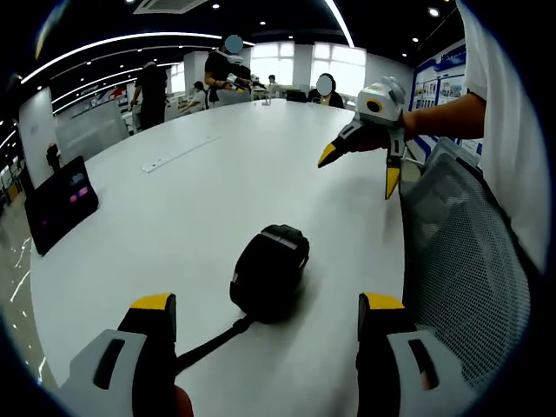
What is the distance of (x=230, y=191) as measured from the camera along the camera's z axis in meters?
0.345

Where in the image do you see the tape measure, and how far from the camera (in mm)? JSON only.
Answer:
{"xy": [270, 270], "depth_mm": 130}

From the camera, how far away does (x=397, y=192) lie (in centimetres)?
37.9

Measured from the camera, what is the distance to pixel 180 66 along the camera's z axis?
167.52 inches

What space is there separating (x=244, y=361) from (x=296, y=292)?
0.100 metres

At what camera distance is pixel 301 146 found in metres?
0.558

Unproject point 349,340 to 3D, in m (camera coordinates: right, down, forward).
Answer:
(0.082, 0.140, 0.149)

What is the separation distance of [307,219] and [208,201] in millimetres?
177

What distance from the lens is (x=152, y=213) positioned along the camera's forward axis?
0.286 metres

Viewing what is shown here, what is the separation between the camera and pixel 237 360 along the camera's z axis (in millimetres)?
133

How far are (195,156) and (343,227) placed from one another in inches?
16.76

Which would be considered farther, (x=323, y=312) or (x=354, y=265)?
(x=354, y=265)

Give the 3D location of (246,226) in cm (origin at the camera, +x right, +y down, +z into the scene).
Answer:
(-4.2, 2.3, 27.7)

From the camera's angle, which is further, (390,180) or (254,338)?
(390,180)

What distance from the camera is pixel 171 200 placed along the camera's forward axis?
1.041ft

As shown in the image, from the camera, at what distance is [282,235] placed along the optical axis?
149 mm

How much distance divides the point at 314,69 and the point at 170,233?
20.203 ft

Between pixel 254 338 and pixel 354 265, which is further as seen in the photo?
pixel 354 265
